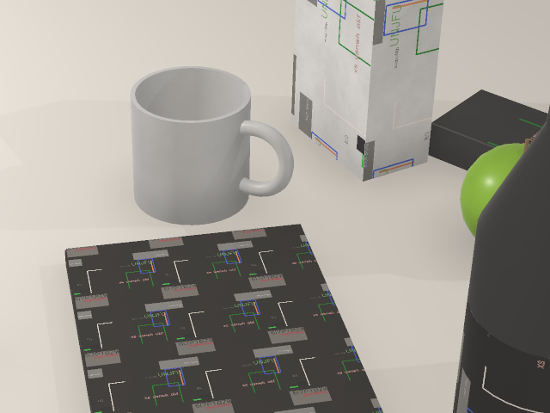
Input: Does the gap between the lens and the surface at 475,359 exceed 1000 mm? Reply YES or NO.
Output: NO
Input: Estimate the distance from the camera to the mug at 198,152. In mm, please. Use a full sentence.
Output: The depth of the mug at 198,152 is 865 mm.
Input: is the surface at 90,380 more distant from the lens than the surface at 301,111
Reply YES or NO.
Output: NO
Input: Distance of the surface at 240,232 from the lens (mm)? Use a full sentence.
Output: The picture puts the surface at 240,232 at a depth of 866 mm.
